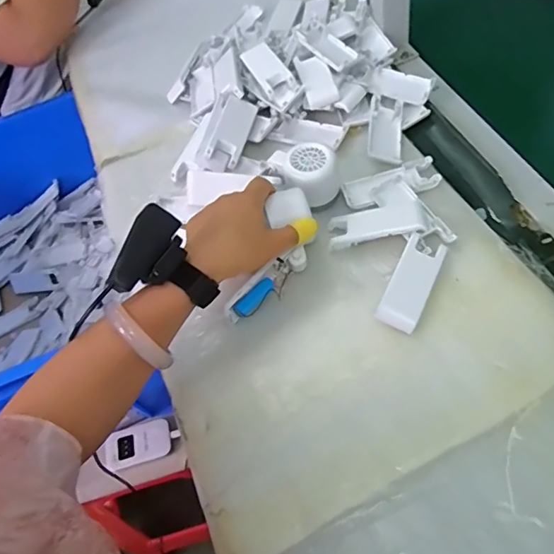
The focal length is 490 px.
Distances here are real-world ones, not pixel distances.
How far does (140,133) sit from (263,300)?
1.130ft

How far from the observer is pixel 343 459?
38.9 centimetres

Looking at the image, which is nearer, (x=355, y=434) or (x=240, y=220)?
(x=355, y=434)

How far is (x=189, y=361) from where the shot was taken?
0.463m

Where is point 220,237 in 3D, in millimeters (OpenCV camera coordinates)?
(-47, -32, 424)

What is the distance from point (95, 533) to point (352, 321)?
276mm

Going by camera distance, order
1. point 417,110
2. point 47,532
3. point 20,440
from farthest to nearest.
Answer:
point 417,110 → point 20,440 → point 47,532

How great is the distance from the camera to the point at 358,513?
36.6 centimetres

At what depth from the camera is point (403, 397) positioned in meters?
0.409

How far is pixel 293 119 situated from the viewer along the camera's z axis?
63.3 centimetres

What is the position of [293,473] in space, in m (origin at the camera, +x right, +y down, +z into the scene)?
(0.014, 0.163, 0.391)

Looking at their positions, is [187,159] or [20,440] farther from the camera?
[187,159]

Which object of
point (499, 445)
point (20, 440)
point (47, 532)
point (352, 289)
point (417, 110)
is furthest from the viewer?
point (417, 110)

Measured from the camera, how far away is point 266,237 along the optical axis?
1.469ft

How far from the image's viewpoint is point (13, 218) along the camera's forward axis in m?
0.960

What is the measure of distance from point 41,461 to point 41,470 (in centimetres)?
1.0

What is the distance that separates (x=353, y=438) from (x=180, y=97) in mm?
518

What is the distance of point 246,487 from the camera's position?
0.393 meters

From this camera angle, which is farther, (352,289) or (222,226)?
(352,289)

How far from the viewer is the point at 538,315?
42.8cm

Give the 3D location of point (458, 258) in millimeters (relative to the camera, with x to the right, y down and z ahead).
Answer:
(179, -18, 473)

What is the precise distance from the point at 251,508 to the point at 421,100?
0.493 metres

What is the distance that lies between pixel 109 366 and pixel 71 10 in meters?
0.666
